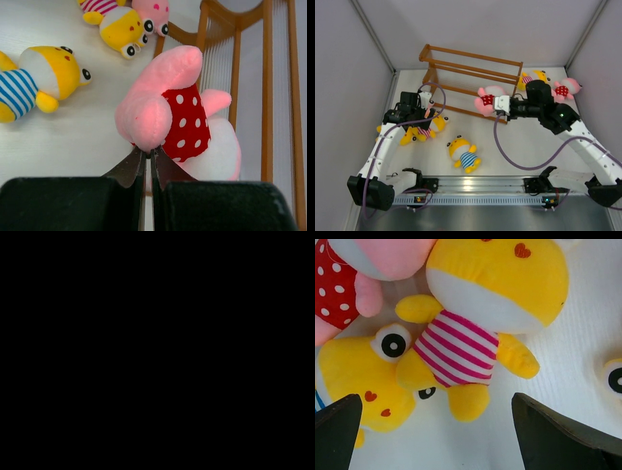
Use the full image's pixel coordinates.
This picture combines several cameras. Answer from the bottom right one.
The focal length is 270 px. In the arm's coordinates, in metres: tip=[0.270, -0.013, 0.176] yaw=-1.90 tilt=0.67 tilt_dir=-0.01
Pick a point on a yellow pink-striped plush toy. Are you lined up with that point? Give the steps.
Yellow pink-striped plush toy: pixel (484, 271)
Where the gripper would land, going straight down: (461, 364)
Error right in the image: about 0.019 m
Error up in the image: about 0.075 m
Image right, in the arm's axes = (cos(yaw), sin(yaw)) = (cos(-1.90), sin(-1.90)) = (-0.323, -0.946)
Image up, in the arm's axes = (-sin(yaw), cos(yaw)) = (0.946, -0.323)
Move = error right * image right + error up * image up = 0.019 * (-0.323, -0.946) + 0.075 * (0.946, -0.323) = (0.065, -0.042) m
Target = tip + move = (0.270, -0.013) + (0.065, -0.042) = (0.335, -0.055) m
Length of the move = sqrt(0.065^2 + (-0.042)^2) = 0.077 m
Lined up (within 0.02 m)? 0.077 >= 0.02, so no
